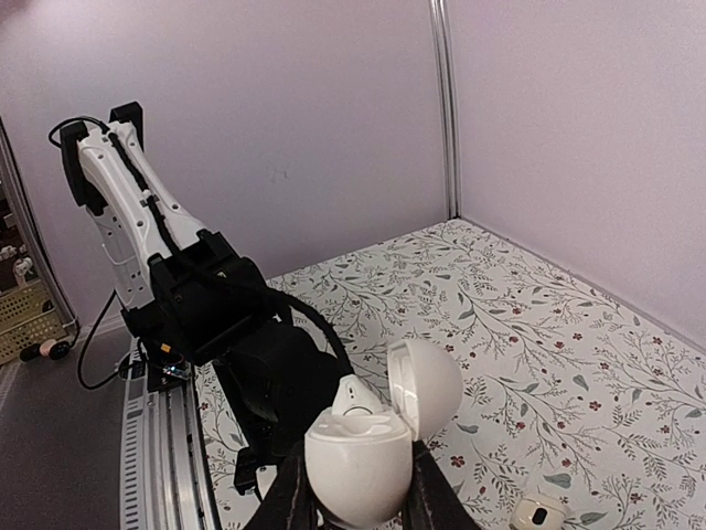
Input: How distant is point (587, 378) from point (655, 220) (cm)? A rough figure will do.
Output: Straight line: 29 cm.
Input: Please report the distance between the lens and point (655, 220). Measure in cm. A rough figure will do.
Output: 48 cm.
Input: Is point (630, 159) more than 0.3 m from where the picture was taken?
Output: Yes.
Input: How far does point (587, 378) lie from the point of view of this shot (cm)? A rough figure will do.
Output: 44 cm from the camera.
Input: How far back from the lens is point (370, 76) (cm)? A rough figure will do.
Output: It's about 80 cm away.
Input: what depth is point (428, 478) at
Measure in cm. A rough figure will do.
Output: Point (428, 478) sits about 7 cm away.
